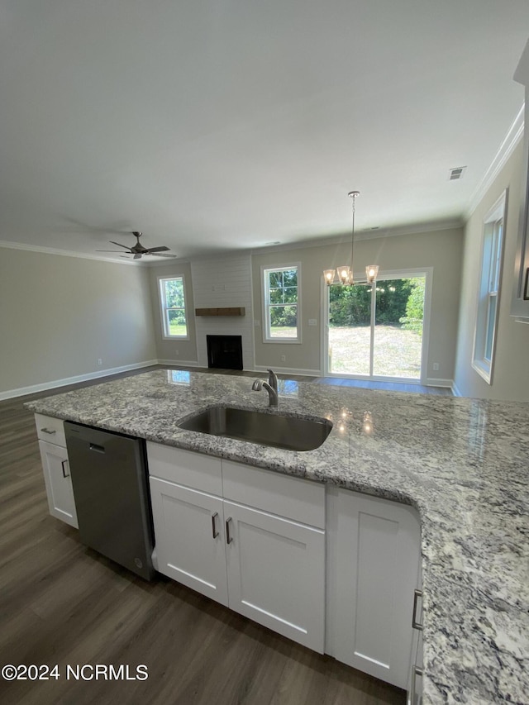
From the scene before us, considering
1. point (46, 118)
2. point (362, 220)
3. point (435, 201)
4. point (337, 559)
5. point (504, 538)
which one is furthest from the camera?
point (362, 220)

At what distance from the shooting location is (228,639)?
1.32 m

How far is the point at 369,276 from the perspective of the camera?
3.79m

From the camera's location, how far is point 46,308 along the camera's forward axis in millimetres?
5547

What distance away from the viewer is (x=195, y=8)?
1275 millimetres

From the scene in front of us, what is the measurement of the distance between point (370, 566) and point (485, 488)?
1.50ft

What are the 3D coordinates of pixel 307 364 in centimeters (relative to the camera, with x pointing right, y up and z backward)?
(90, -26, -610)

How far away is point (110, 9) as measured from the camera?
1.26m

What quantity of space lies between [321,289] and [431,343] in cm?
218

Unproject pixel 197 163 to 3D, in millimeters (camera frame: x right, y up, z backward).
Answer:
(-593, 1686, -2568)

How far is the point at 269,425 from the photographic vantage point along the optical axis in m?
1.62

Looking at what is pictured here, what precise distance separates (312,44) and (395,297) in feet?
14.2

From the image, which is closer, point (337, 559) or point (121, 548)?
point (337, 559)

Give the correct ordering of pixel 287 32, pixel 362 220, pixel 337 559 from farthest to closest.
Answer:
pixel 362 220, pixel 287 32, pixel 337 559

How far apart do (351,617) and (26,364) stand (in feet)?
20.9

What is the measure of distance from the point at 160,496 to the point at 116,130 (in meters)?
2.46

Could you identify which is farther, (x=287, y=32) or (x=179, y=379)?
(x=179, y=379)

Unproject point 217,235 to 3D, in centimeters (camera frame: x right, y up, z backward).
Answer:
(-80, 202, -495)

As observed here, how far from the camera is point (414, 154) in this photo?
2.50m

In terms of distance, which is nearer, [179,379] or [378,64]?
[378,64]

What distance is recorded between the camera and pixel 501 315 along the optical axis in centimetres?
259

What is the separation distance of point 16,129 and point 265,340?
5.00m

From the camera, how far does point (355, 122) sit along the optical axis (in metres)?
2.07
